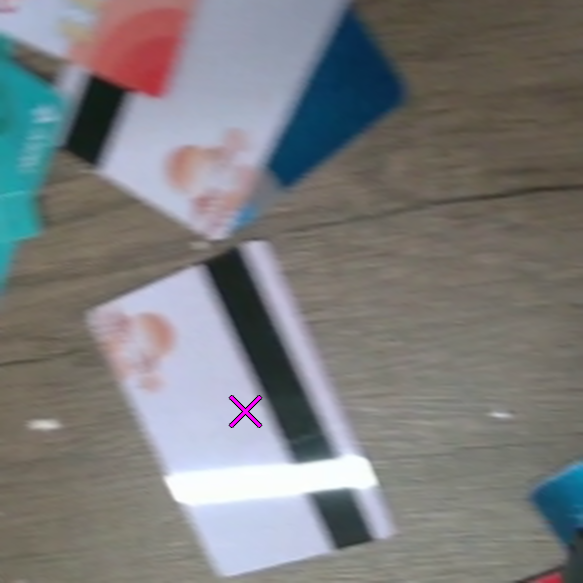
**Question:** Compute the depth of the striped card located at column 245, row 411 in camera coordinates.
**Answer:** Somewhere near 0.190 meters.

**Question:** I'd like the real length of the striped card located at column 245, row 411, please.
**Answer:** It measures roughly 0.086 meters.

